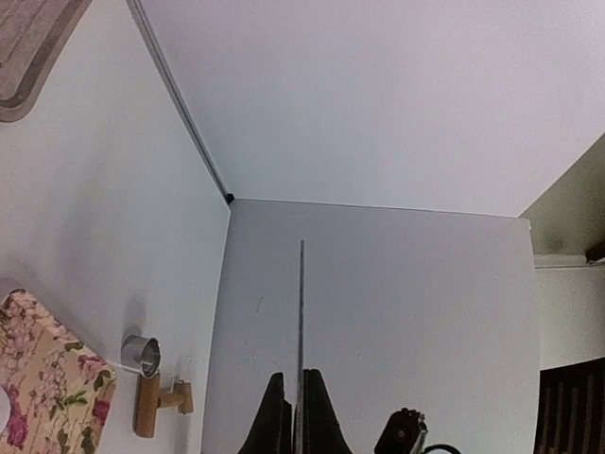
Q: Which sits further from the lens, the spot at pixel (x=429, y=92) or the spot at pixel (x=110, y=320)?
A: spot at pixel (x=429, y=92)
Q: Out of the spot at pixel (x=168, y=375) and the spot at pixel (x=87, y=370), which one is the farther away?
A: spot at pixel (x=168, y=375)
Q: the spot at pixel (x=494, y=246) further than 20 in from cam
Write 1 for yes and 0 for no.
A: 1
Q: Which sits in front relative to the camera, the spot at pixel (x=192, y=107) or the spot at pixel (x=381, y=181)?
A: spot at pixel (x=192, y=107)
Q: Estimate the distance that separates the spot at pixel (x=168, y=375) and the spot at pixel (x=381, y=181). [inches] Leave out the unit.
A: 26
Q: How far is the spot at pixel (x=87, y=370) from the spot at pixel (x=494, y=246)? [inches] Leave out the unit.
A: 41
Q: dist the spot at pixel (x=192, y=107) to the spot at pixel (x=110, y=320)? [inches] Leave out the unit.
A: 17
